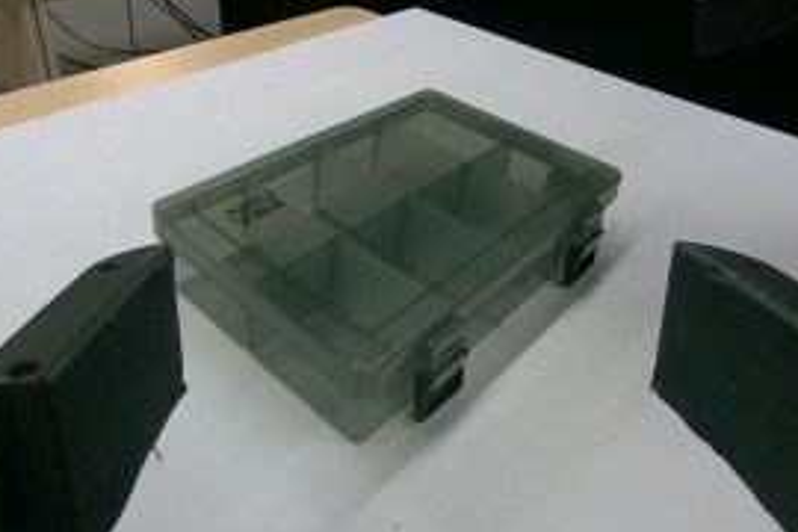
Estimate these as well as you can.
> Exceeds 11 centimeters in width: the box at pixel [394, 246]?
Yes
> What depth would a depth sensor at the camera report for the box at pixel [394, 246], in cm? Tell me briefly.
The distance from the camera to the box at pixel [394, 246] is 31.7 centimeters.
